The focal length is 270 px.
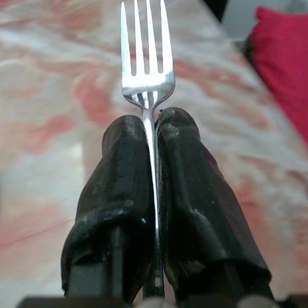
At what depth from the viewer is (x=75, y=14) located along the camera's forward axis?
0.301 m

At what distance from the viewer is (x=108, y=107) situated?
207 mm

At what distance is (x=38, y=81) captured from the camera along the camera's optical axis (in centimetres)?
21.8

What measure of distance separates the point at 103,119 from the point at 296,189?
13.9 cm

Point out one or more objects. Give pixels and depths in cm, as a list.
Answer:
- silver fork [148, 81]: 11.4 cm

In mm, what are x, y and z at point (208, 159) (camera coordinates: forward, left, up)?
(73, -15, -2)

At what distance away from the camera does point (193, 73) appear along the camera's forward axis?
250 millimetres

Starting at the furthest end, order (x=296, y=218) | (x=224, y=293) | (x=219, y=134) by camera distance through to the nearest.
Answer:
(x=219, y=134)
(x=296, y=218)
(x=224, y=293)

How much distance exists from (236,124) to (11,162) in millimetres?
163

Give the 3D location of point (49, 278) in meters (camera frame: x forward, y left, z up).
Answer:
(0.125, 0.050, -0.060)

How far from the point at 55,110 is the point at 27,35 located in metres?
0.120

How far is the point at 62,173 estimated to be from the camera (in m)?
0.163

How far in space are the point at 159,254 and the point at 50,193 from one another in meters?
0.102

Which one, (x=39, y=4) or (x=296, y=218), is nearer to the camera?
(x=296, y=218)

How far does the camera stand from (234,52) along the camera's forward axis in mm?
281

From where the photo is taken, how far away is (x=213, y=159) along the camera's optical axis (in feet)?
0.251

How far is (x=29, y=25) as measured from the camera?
275 mm

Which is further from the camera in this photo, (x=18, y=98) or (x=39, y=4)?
(x=39, y=4)
